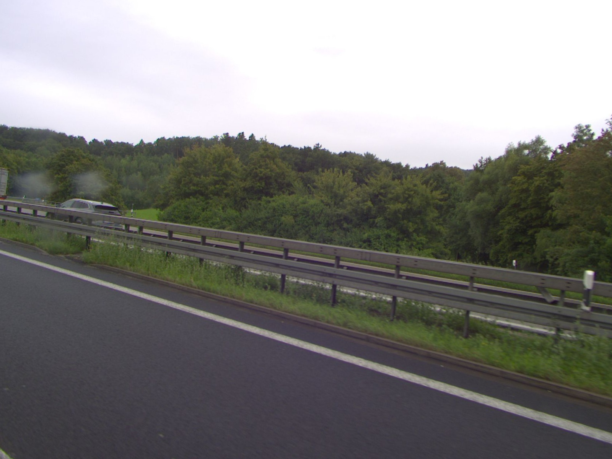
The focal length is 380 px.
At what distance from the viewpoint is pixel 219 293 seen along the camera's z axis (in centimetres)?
813

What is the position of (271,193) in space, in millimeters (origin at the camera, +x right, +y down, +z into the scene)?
(-3510, -3484, 38730)

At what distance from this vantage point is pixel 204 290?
8.45 metres

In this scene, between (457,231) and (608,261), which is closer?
(608,261)

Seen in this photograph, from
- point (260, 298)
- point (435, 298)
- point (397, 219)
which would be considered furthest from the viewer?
point (397, 219)

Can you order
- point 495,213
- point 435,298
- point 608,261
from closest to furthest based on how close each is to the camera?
point 435,298 < point 608,261 < point 495,213

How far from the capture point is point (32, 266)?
8.98 meters

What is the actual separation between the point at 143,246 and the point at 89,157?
60.4 m

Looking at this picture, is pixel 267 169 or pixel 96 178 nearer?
pixel 267 169

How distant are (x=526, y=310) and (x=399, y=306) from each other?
8.76 ft

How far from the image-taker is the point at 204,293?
8.17 m

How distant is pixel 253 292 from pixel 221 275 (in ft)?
3.87

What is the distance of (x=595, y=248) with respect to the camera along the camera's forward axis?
1984 cm

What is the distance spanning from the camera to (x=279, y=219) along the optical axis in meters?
29.6

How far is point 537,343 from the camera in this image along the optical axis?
607 cm

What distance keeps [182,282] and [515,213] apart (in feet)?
118

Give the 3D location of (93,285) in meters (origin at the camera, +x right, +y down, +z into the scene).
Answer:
(-4.24, 1.09, 7.64)

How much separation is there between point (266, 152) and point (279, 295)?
26.4 m

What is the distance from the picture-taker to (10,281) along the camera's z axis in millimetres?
7056

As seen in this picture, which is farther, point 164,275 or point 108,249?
point 108,249

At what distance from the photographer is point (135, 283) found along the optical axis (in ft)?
27.7

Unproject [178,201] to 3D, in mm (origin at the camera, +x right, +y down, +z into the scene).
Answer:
(-12982, -2754, 38819)

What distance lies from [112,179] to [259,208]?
142 ft
